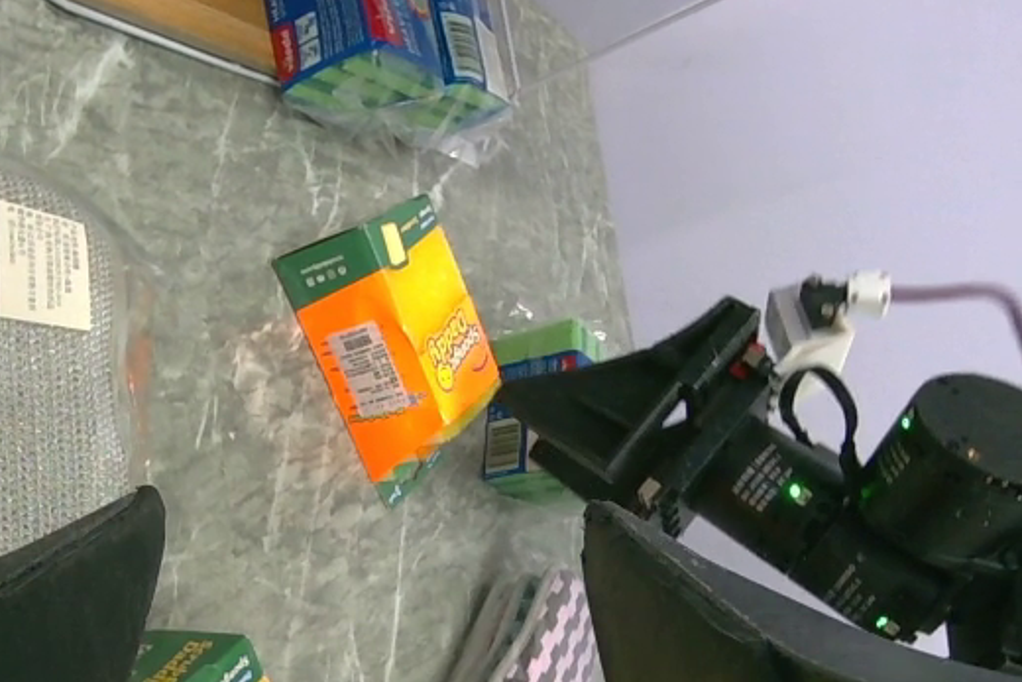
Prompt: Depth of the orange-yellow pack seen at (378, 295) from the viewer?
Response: ~39.4 cm

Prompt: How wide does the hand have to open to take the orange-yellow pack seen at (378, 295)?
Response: ~9.4 cm

